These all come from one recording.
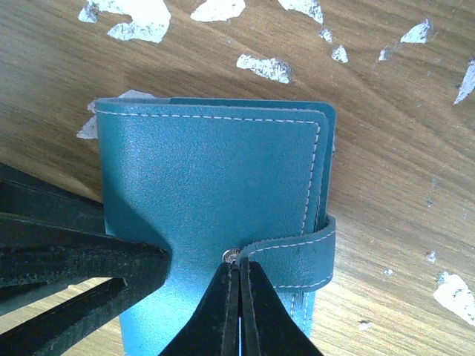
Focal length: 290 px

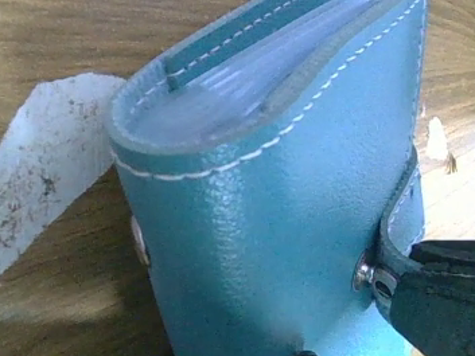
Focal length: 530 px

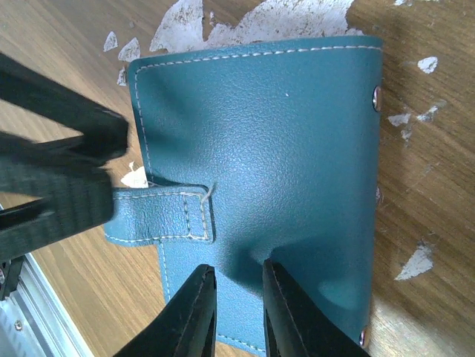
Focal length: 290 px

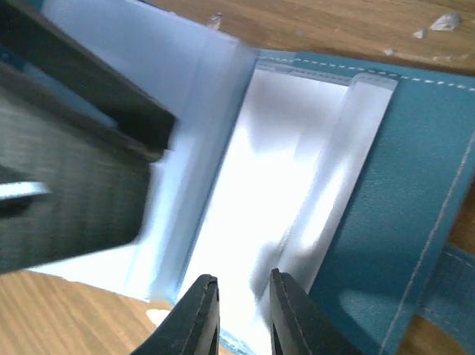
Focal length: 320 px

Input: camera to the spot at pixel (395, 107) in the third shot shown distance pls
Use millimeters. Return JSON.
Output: {"value_mm": 86}
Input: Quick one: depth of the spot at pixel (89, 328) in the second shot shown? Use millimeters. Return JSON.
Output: {"value_mm": 77}
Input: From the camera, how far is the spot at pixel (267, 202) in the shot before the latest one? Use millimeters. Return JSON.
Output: {"value_mm": 88}
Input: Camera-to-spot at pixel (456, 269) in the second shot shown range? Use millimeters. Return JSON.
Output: {"value_mm": 98}
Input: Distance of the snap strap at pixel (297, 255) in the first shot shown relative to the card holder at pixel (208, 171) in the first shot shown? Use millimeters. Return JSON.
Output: {"value_mm": 41}
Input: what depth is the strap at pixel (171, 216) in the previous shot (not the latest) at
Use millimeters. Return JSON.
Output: {"value_mm": 101}
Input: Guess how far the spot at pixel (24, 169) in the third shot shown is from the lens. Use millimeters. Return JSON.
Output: {"value_mm": 62}
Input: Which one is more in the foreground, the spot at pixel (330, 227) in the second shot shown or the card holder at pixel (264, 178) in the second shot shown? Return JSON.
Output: {"value": "card holder at pixel (264, 178) in the second shot shown"}
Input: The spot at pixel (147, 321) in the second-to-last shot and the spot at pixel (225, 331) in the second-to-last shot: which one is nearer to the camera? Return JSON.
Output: {"value": "spot at pixel (225, 331) in the second-to-last shot"}
